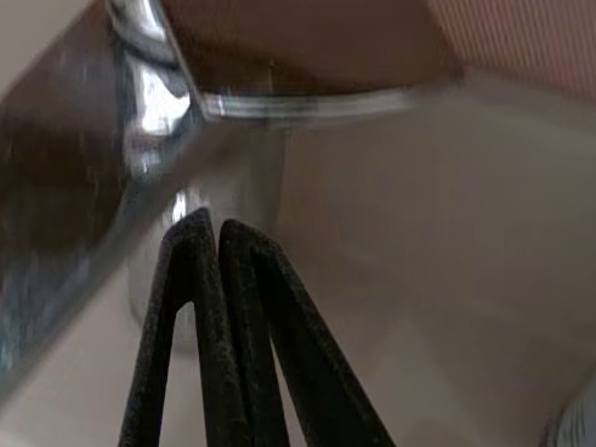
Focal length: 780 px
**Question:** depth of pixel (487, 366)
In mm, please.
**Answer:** 234mm

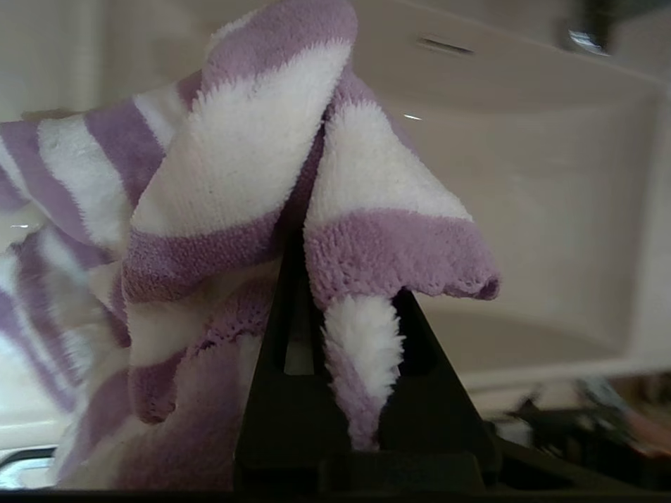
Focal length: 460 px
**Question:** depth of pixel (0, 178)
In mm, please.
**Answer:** 298mm

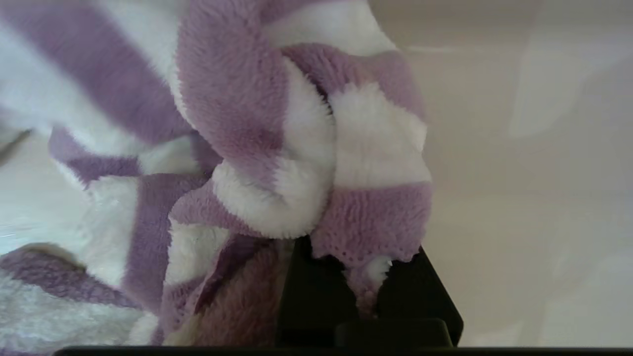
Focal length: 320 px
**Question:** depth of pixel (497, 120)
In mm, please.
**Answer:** 156mm

